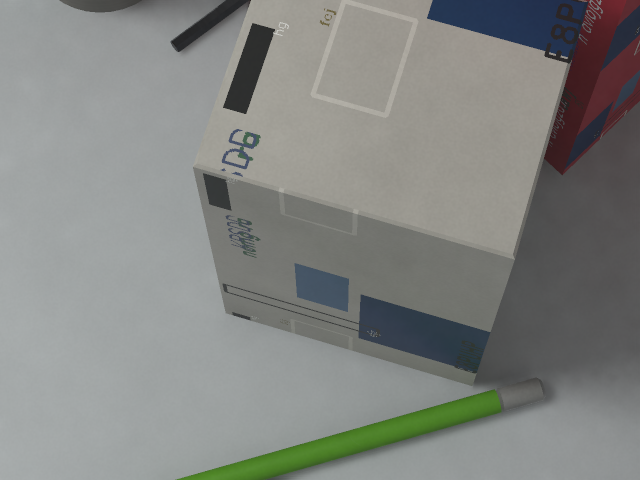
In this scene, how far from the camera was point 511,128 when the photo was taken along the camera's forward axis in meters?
0.410

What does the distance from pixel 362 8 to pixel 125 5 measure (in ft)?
0.531

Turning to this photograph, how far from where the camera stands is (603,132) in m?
0.545

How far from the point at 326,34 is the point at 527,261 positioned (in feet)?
0.481

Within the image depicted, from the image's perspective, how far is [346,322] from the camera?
0.500 meters

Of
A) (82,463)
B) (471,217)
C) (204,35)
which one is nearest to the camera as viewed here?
(471,217)

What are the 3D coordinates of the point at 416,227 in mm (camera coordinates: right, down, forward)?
(22, -3, 403)

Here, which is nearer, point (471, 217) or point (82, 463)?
point (471, 217)

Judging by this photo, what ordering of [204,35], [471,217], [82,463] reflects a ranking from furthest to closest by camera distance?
[204,35]
[82,463]
[471,217]

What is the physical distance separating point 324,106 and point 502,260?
56mm

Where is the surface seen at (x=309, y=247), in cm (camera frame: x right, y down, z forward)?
(-0.3, 0.2, 44.2)

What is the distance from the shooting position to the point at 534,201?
1.786ft

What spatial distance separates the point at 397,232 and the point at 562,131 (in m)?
0.127

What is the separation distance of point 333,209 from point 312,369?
130mm

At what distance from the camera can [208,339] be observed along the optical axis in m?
0.532

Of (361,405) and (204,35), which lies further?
(204,35)

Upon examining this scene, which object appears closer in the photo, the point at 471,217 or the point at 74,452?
the point at 471,217

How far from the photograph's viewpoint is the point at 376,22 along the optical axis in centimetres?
41.9

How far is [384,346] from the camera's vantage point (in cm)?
51.3

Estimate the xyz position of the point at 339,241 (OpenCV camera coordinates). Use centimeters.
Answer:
(0.5, 0.0, 42.9)

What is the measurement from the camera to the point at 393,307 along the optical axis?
47.0 centimetres

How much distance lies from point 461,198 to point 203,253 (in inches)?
5.99

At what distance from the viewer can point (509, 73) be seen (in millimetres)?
415
